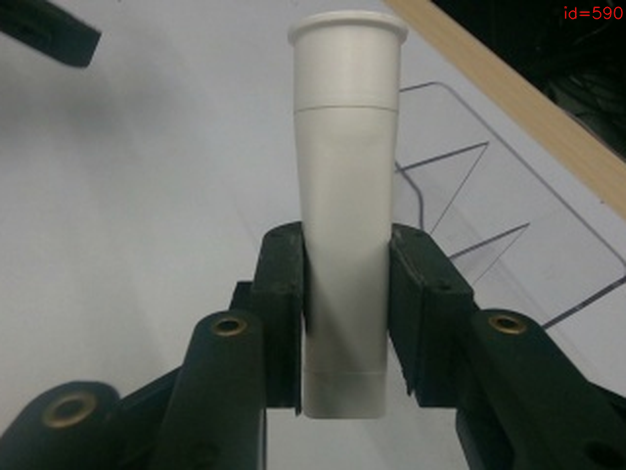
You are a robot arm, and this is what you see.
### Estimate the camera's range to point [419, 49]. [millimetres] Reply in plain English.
The camera is separated from point [419, 49] by 438 mm.

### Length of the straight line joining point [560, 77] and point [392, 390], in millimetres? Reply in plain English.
The straight-line distance between point [560, 77] and point [392, 390] is 1867 mm.

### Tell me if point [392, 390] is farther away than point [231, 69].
No

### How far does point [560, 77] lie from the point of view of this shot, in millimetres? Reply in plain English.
The estimated depth of point [560, 77] from the camera is 1683 mm.

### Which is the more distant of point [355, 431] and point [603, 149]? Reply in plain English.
Checking point [355, 431] against point [603, 149], the farther from the camera turns out to be point [603, 149].

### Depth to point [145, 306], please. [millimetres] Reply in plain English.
In this image, the depth of point [145, 306] is roughly 237 mm.

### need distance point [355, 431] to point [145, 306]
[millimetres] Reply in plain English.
The distance separating point [355, 431] and point [145, 306] is roughly 131 mm.

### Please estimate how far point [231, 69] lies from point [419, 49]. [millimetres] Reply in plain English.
Point [419, 49] lies at a distance from point [231, 69] of about 198 mm.

